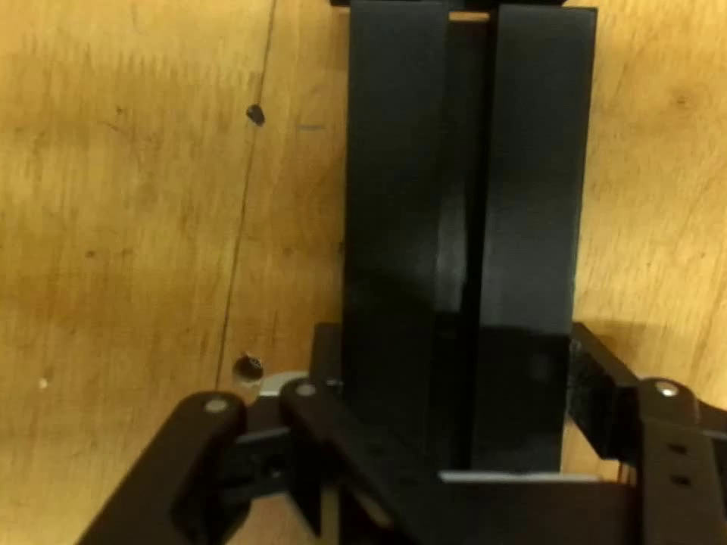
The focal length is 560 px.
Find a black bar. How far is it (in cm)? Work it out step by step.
Pixel: (545, 35)
Edges: (484, 235), (577, 241)
Span in the image = sqrt((577 - 484)^2 + (241 - 235)^2) = 93 px
Actual span: about 2.5 cm
Distance from the camera = focal length * actual span / span in the image = 560 * 2.5 / 93 = 15.1 cm
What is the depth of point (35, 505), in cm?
18.0
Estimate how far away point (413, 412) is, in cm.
15.6
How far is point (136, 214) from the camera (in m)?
0.17
